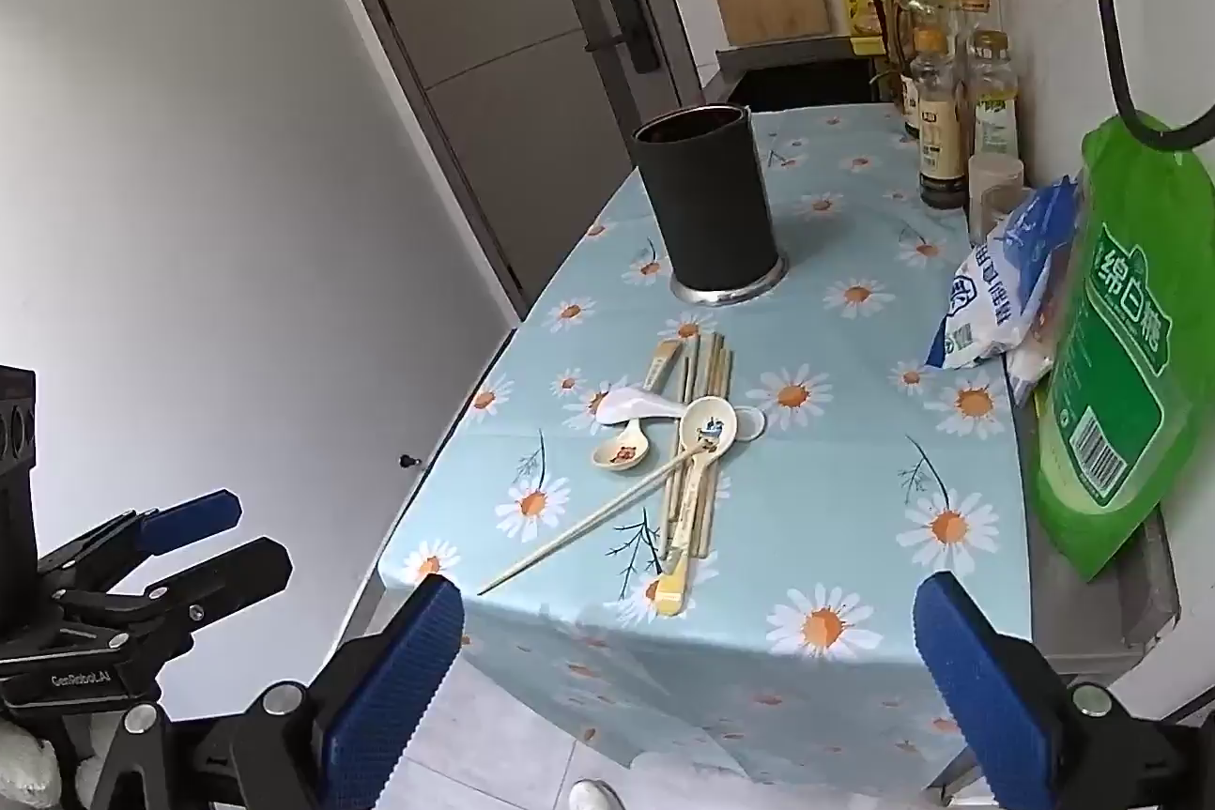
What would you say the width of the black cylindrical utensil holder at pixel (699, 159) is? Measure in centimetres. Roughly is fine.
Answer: about 10 cm
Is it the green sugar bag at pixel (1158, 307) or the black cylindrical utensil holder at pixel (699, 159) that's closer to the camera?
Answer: the green sugar bag
